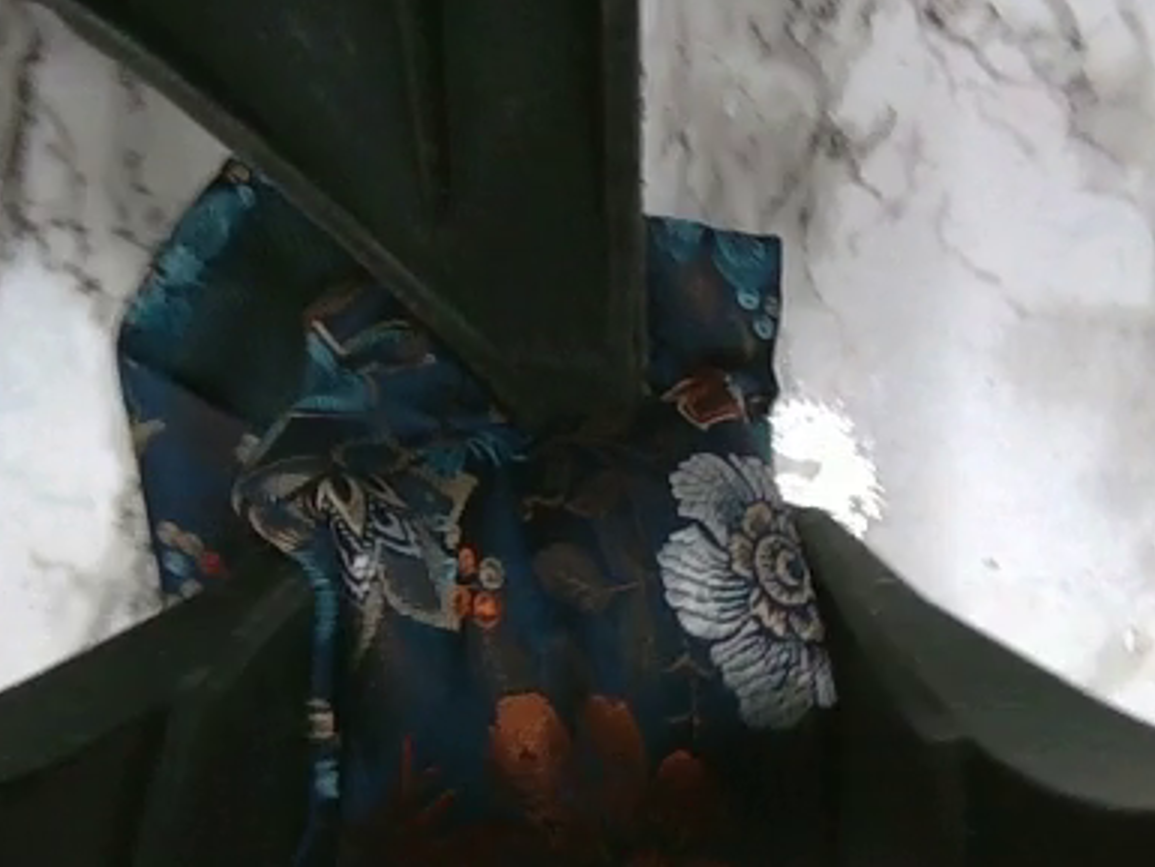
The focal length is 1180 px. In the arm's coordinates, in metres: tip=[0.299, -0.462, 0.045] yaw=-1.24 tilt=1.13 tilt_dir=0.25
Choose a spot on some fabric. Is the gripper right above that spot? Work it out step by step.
Fabric: at (577, 682)
Spot straight below the gripper: (584, 537)
Gap right in the image ≈ -0.005 m
Gap up in the image ≈ -0.018 m
Image right, in the arm's axes = (cos(yaw), sin(yaw)) = (cos(-1.24), sin(-1.24)) = (0.325, -0.946)
Image up, in the arm's axes = (-sin(yaw), cos(yaw)) = (0.946, 0.325)
Move = gap right * image right + gap up * image up = -0.005 * (0.325, -0.946) + (-0.018) * (0.946, 0.325) = (-0.019, -0.001) m
New position = tip + move = (0.299, -0.462) + (-0.019, -0.001) = (0.280, -0.463) m
Distance to move = sqrt((-0.019)^2 + (-0.001)^2) = 0.019 m
Lined up (within 0.02 m)? 0.019 < 0.02, so yes
